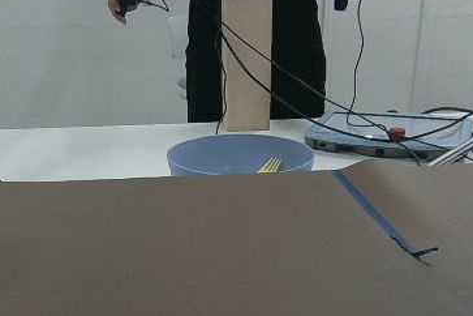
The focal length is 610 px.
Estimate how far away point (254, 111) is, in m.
1.269
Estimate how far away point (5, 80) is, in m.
2.422
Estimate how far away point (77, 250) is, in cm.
52.5
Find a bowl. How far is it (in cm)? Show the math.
Position in the image: (220, 154)
Endpoints: (167, 156), (311, 150)
Apparent size = √((311 − 167)² + (156 − 150)²) = 144 px
Real size ≈ 19.6 cm
Depth = focal length × real size / apparent size = 610 × 19.6 / 144 = 83.0 cm
